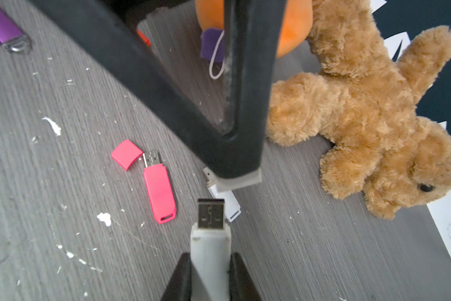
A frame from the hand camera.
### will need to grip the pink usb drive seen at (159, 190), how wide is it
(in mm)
18 millimeters.

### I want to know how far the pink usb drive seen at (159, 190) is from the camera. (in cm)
16.0 centimeters.

